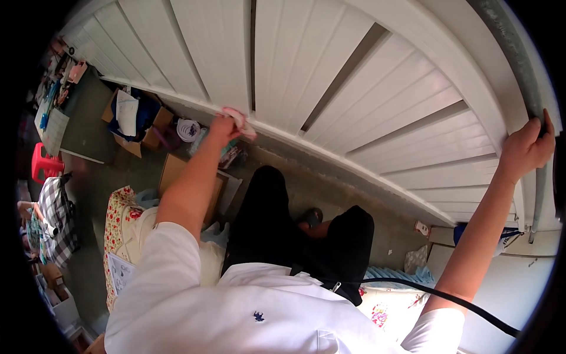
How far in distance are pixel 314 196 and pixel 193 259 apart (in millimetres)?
972

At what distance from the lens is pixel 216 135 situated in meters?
0.44

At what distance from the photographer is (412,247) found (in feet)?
4.12

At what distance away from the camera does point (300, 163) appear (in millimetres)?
1106

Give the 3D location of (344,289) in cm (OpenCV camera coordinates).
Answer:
(15.1, 32.2, 42.8)

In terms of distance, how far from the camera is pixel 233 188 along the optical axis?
38.17 inches

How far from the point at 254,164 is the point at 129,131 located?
804mm

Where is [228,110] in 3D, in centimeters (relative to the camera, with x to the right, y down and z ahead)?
(-19.1, -20.2, 50.3)

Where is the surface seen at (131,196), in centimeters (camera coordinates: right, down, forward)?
(-67.5, 8.3, 53.7)

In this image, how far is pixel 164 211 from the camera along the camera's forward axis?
258 millimetres

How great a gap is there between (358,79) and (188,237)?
35.1 centimetres

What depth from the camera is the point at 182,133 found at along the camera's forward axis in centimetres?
91.1

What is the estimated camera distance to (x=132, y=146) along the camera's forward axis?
0.70 meters

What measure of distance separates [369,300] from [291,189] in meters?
0.78

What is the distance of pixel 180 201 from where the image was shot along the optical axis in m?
0.27

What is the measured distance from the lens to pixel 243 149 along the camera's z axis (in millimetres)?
966

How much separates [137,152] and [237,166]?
0.63 meters

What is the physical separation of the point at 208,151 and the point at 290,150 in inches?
28.58
